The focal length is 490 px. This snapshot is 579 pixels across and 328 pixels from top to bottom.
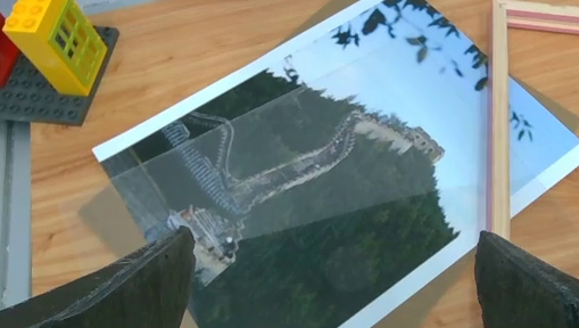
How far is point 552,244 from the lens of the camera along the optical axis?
41.9 centimetres

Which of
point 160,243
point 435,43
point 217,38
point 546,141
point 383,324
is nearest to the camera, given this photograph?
point 160,243

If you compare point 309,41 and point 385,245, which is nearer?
point 385,245

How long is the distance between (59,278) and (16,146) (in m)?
0.177

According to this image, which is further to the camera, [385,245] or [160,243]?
[385,245]

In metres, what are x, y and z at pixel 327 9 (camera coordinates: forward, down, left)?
(0.577, -0.179, -0.045)

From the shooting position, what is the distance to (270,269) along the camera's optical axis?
43.7cm

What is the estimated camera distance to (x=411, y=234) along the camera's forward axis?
436 mm

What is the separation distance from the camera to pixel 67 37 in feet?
1.645

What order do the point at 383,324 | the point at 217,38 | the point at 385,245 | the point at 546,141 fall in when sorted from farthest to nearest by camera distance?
the point at 217,38 > the point at 546,141 > the point at 385,245 > the point at 383,324

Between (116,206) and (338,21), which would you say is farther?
(338,21)

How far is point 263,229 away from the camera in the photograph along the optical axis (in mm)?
455

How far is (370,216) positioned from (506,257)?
1.096 feet

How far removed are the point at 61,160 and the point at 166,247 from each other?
1.436ft

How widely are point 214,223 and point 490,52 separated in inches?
13.03

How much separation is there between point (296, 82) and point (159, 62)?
0.514 ft

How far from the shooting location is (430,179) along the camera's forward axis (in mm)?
459

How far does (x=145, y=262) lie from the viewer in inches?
4.48

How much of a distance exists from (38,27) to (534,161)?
471 mm

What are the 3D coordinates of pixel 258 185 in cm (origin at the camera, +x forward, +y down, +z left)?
(47.7, 2.1, 2.8)

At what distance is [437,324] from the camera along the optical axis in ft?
1.311

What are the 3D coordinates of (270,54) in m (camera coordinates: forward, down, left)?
(0.552, -0.121, 0.020)

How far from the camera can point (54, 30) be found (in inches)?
18.89
